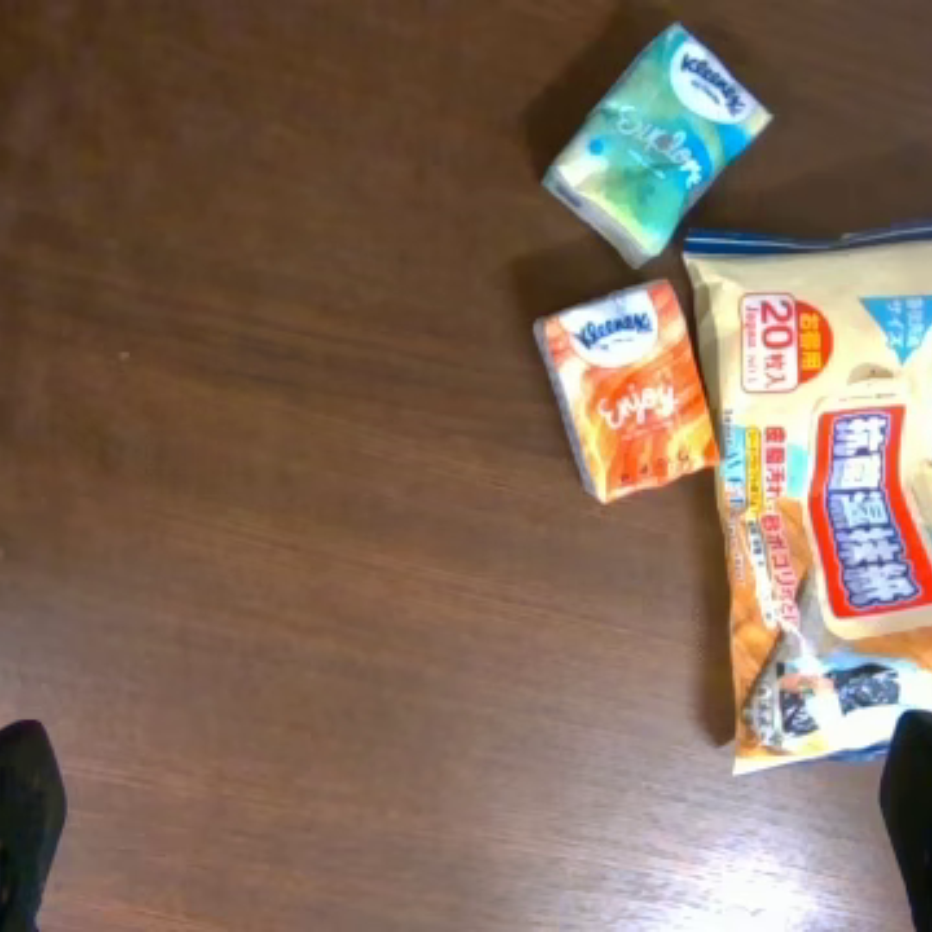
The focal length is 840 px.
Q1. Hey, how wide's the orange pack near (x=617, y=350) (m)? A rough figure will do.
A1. 0.05 metres

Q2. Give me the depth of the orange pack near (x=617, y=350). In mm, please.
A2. 311 millimetres

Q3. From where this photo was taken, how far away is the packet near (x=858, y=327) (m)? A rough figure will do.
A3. 0.32 metres

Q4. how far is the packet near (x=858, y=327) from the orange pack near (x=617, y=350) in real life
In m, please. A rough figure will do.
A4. 0.09 metres

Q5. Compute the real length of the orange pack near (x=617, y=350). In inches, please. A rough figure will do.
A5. 3 inches

